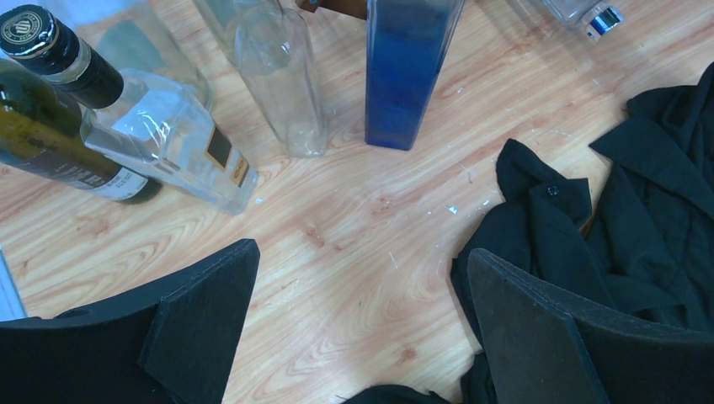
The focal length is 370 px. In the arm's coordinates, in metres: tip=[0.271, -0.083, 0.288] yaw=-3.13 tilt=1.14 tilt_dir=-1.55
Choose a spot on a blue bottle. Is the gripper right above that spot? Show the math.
Blue bottle: at (410, 24)
Going straight down, the gripper lands at: (368, 285)
Offset right in the picture: about 0.029 m
Offset up in the picture: about 0.161 m
Picture right, in the arm's axes = (cos(yaw), sin(yaw)) = (cos(-3.13), sin(-3.13)) = (-1.000, -0.012)
Picture up, in the arm's axes = (-sin(yaw), cos(yaw)) = (0.012, -1.000)
Move = offset right * picture right + offset up * picture up = 0.029 * (-1.000, -0.012) + 0.161 * (0.012, -1.000) = (-0.027, -0.161) m
Goal = tip + move = (0.271, -0.083) + (-0.027, -0.161) = (0.244, -0.244) m
Length of the move = sqrt((-0.027)^2 + (-0.161)^2) = 0.163 m
Lined up (within 0.02 m)? 0.163 >= 0.02, so no
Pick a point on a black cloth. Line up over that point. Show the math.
Black cloth: at (636, 265)
Going straight down, the gripper lands at: (368, 285)
Offset right in the picture: about 0.275 m
Offset up in the picture: about 0.022 m
Picture right, in the arm's axes = (cos(yaw), sin(yaw)) = (cos(-3.13), sin(-3.13)) = (-1.000, -0.012)
Picture up, in the arm's axes = (-sin(yaw), cos(yaw)) = (0.012, -1.000)
Move = offset right * picture right + offset up * picture up = 0.275 * (-1.000, -0.012) + 0.022 * (0.012, -1.000) = (-0.275, -0.025) m
Goal = tip + move = (0.271, -0.083) + (-0.275, -0.025) = (-0.004, -0.108) m
Length of the move = sqrt((-0.275)^2 + (-0.025)^2) = 0.276 m
Lined up before moving (within 0.02 m)? 0.276 >= 0.02, so no
